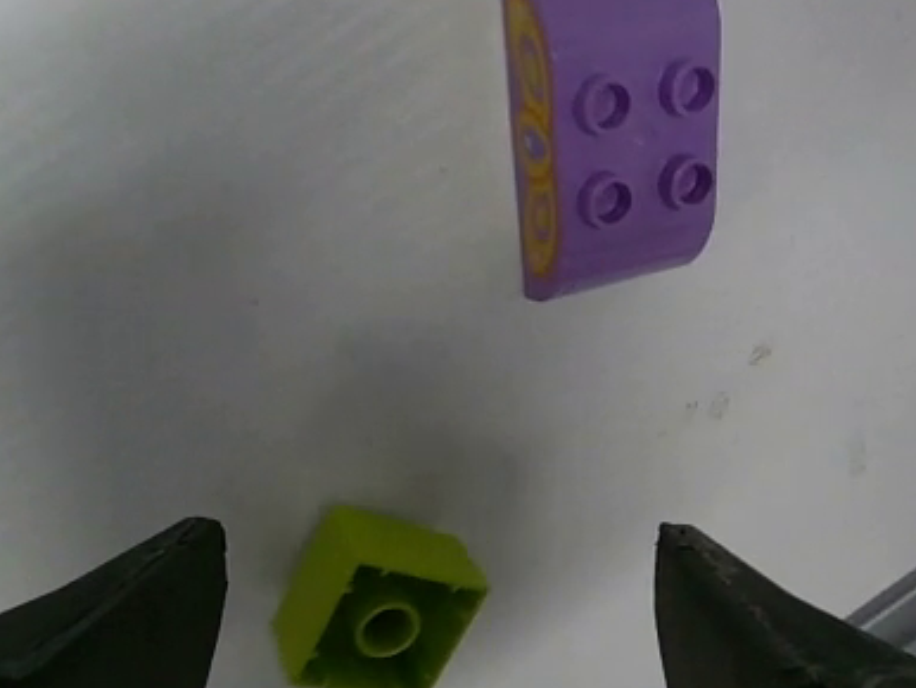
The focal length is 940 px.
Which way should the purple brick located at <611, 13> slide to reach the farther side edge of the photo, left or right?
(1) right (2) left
(2)
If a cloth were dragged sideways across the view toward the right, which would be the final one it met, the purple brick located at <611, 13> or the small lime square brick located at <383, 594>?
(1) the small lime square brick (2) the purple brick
(2)
